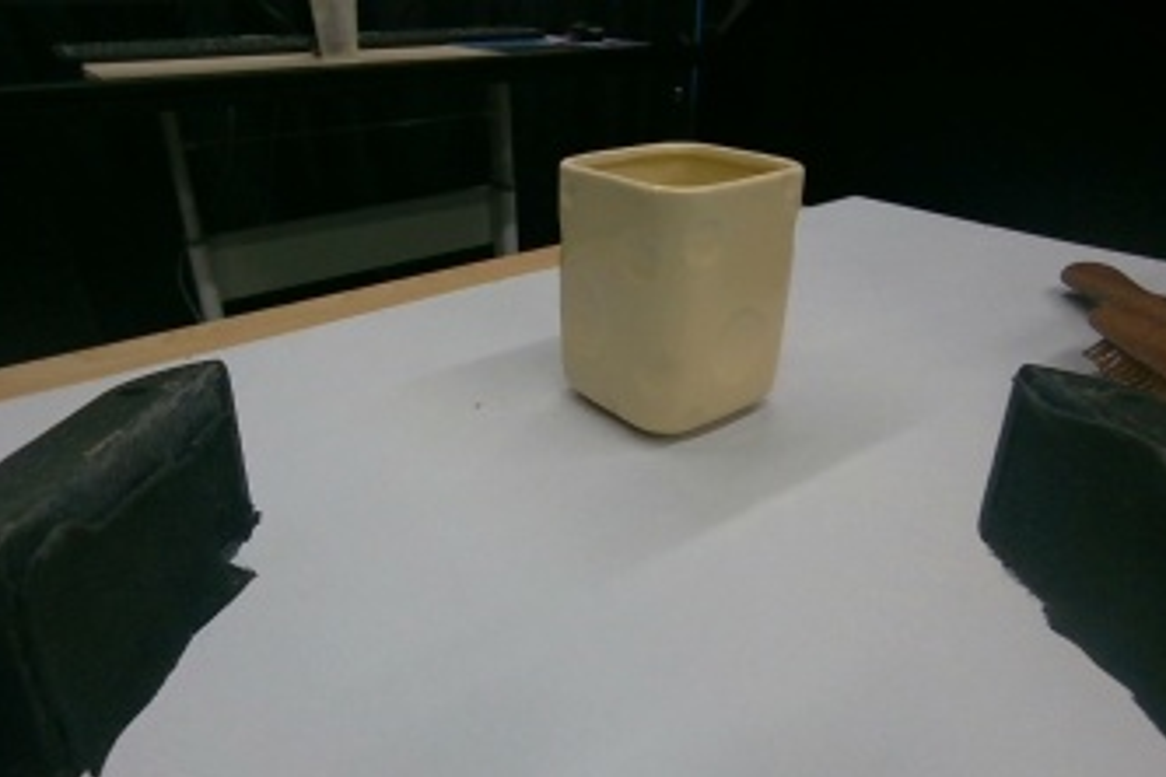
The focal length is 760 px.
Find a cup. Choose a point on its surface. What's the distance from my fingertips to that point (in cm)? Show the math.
Where the fingertips would meet: at (631, 434), depth ≈ 11.2 cm
Cup: at (681, 211), depth ≈ 28.0 cm
Ahead = object depth - fingertip depth = 28.0 - 11.2 = 16.8 cm
Right of the fingertips ≈ 3.3 cm
Down from the fingertips ≈ -7.9 cm
Straight-line distance = √(ahead² + right² + down²) = √(16.8² + 3.3² + (-7.9)²) = 18.9 cm
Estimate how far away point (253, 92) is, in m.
1.03
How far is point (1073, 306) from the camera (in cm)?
47.1
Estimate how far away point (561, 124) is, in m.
2.16
